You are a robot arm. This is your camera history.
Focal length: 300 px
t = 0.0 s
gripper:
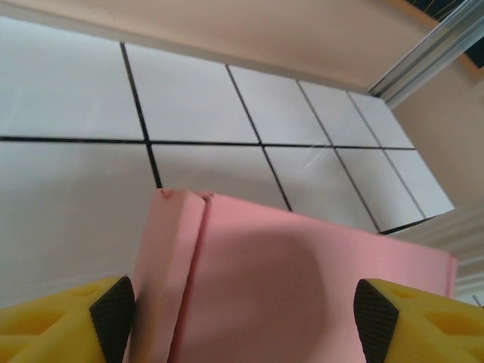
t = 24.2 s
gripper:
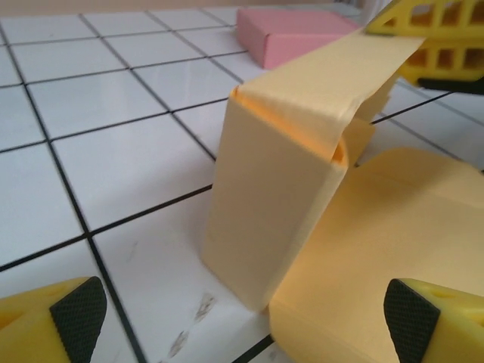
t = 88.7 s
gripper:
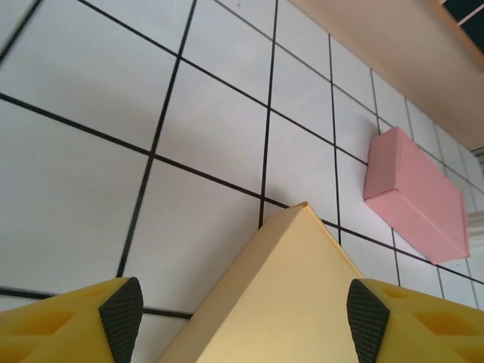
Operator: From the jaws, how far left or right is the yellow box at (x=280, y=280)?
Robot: 2.3 cm right
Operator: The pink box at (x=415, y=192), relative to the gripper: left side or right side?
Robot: right
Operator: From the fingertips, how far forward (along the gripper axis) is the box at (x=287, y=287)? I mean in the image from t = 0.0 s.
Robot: roughly 0.6 cm
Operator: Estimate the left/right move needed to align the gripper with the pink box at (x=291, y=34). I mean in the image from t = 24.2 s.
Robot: 5.7 cm right
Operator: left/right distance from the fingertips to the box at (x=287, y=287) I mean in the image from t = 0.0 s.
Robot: 1.4 cm right
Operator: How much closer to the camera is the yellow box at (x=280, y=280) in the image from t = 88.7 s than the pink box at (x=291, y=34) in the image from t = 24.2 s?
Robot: 16.0 cm
